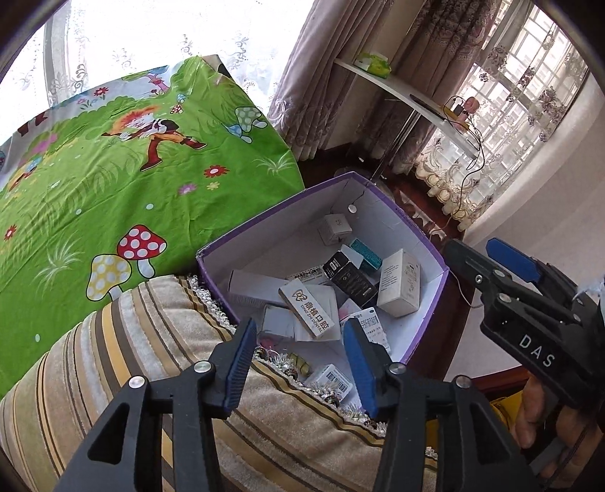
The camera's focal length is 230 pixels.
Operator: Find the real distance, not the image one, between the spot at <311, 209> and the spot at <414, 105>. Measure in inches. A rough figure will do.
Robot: 26 in
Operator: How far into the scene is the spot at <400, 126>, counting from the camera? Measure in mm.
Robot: 1216 mm
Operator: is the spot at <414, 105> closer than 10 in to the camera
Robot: no
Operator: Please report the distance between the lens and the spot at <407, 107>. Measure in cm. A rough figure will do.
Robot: 111 cm
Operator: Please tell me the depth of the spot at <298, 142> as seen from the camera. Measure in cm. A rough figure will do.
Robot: 106 cm
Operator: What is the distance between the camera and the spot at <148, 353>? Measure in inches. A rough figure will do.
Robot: 5 in
